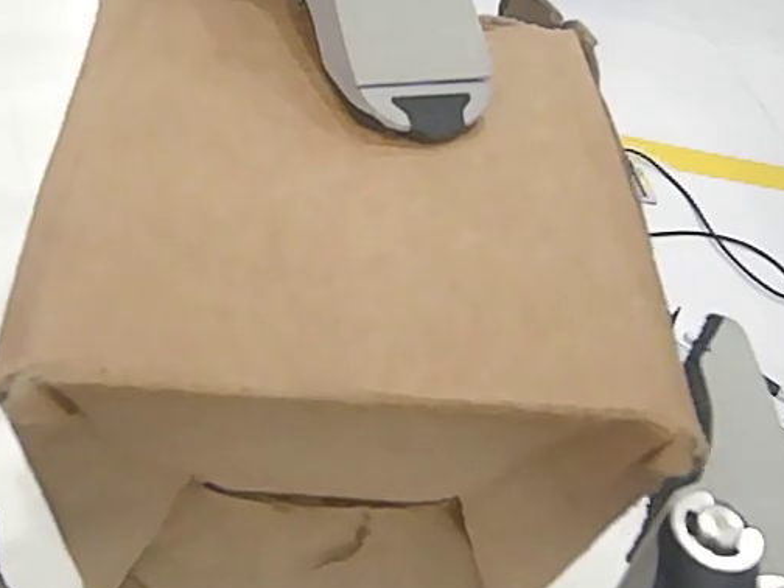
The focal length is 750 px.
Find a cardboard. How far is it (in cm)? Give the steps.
Pixel: (304, 367)
Edges: (20, 265), (677, 365)
Apparent span = √((677 - 20)² + (365 - 265)²) = 665 px
True span ≈ 7.6 cm
Distance = focal length · true span / apparent span = 750 · 7.6 / 665 = 8.6 cm
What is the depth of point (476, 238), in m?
0.09
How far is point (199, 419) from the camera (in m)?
0.08
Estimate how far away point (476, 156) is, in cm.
9.9
